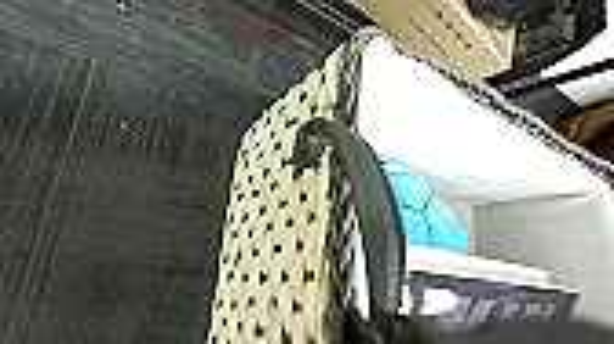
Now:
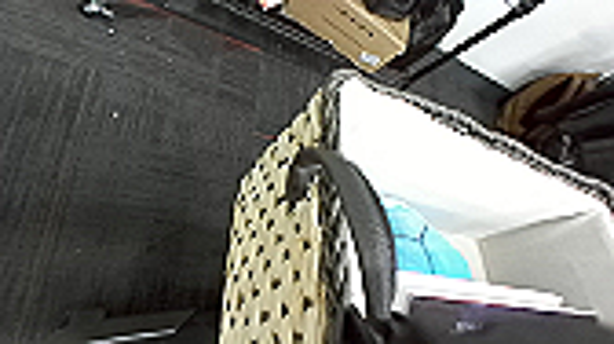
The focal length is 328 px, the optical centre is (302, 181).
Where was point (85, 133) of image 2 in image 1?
[81, 152]
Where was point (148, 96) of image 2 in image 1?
[166, 102]
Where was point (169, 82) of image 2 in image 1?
[195, 82]
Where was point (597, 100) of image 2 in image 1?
out of view
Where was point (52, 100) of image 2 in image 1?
[38, 105]
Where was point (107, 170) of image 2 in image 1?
[108, 203]
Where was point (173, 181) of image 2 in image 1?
[192, 217]
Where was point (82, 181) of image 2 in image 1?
[73, 219]
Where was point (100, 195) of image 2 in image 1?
[97, 238]
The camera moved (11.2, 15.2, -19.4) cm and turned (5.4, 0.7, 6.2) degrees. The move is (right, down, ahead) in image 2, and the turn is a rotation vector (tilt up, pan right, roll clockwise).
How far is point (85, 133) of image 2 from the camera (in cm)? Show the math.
Match in image 1: (81, 152)
Lens distortion: small
Corrected for the turn = (81, 152) rotated by (-5.4, -0.7, -6.2) degrees = (75, 207)
Parallax in y = 207 - 133 = 74 px
Pixels from centre = 207 - 181 = 26 px
Depth = (focal length × move down - pixels from centre × move ahead) / parallax = (328 × 15.2 - 26 × (-19.4)) / 74 = (4985.6 - (-504.4)) / 74 = 5490 / 74 = 74.2 cm
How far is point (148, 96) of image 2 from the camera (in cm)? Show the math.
Match in image 1: (166, 102)
Lens distortion: small
Corrected for the turn = (166, 102) rotated by (-5.4, -0.7, -6.2) degrees = (157, 149)
Parallax in y = 149 - 96 = 53 px
Pixels from centre = 149 - 181 = -32 px
Depth = (focal length × move down - pixels from centre × move ahead) / parallax = (328 × 15.2 - (-32) × (-19.4)) / 53 = (4985.6 - 620.8) / 53 = 4364.8 / 53 = 82.4 cm
